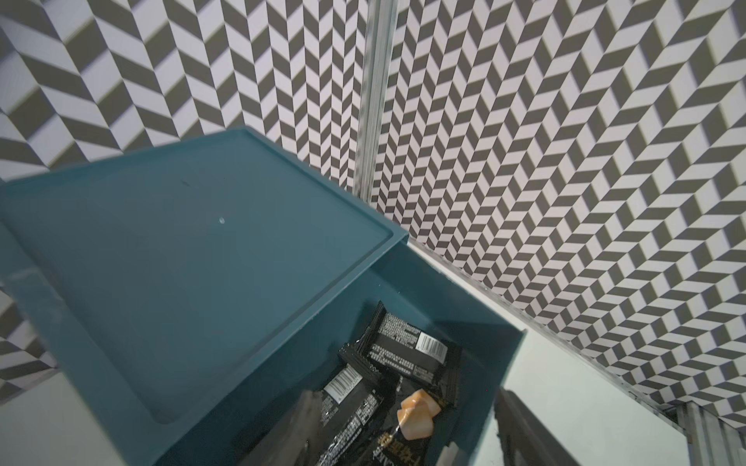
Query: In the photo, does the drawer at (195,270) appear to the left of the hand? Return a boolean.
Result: true
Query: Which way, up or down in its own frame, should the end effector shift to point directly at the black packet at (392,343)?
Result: down
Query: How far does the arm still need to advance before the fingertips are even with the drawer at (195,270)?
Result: about 72 mm
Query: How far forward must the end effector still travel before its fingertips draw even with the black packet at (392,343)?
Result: about 96 mm
